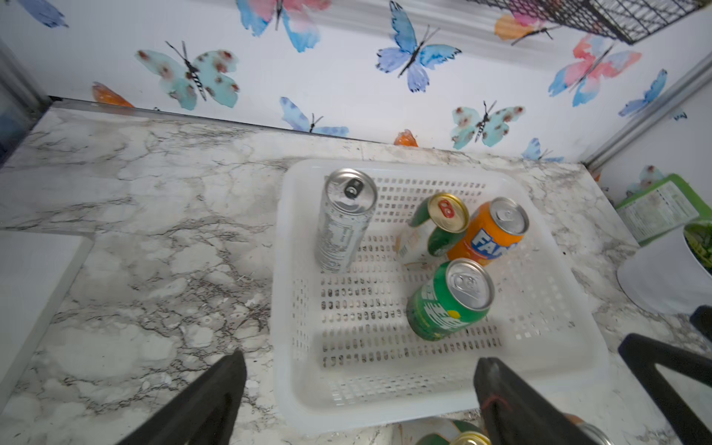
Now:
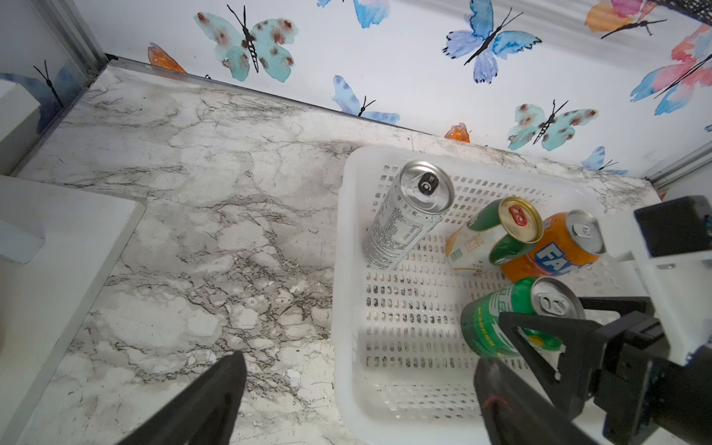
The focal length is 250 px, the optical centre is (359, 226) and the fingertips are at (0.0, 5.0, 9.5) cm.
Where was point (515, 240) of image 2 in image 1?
[444, 231]
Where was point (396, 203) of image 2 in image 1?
[325, 209]
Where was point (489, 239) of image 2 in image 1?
[424, 233]
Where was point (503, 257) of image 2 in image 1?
[439, 248]
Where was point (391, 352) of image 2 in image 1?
[347, 351]
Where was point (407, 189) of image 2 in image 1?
[334, 195]
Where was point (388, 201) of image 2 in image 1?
[321, 208]
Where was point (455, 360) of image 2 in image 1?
[410, 349]
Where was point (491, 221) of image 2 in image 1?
[423, 217]
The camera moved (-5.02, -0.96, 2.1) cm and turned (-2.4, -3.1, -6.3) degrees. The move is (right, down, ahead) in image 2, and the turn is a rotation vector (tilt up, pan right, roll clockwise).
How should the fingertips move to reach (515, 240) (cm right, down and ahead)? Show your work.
Match in image 1: (444, 231)
Lens distortion: small
Corrected for the turn = (444, 231) rotated by (2.4, 3.1, 6.3) degrees = (459, 231)
Disparity in x = 459 - 515 = -56 px
Pixels from centre = 459 - 359 = 100 px
Depth = (focal length * move right - pixels from centre * move ahead) / disparity = (250 * (-5.02) - 100 * 2.1) / (-56) = (-1255 - 210) / (-56) = -1465 / (-56) = 26.2 cm
Right of the camera: about 16.3 cm
Down from the camera: about 1.3 cm
Offset = (right, down, depth) - fingertips = (16.3, 1.3, 26.2) - (0.0, 5.0, 9.5) = (16.3, -3.7, 16.7) cm
Between the fingers? no
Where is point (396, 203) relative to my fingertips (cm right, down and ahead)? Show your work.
Match in image 1: (325, 209)
Lens distortion: small
Corrected for the turn = (325, 209) rotated by (2.4, 3.1, 6.3) degrees = (341, 196)
Disparity in x = 341 - 396 = -55 px
Pixels from centre = 341 - 359 = -18 px
Depth = (focal length * move right - pixels from centre * move ahead) / disparity = (250 * (-5.02) - (-18) * 2.1) / (-55) = (-1255 - (-37.8)) / (-55) = -1217.2 / (-55) = 22.1 cm
Right of the camera = (x - centre x) * depth / focal length = (396 - 359) * 22.1 / 250 = 3.3 cm
Down from the camera = (y - centre y) * depth / focal length = (203 - 226) * 22.1 / 250 = -2.0 cm
Offset = (right, down, depth) - fingertips = (3.3, -2.0, 22.1) - (0.0, 5.0, 9.5) = (3.3, -7.0, 12.6) cm
Between the fingers? no
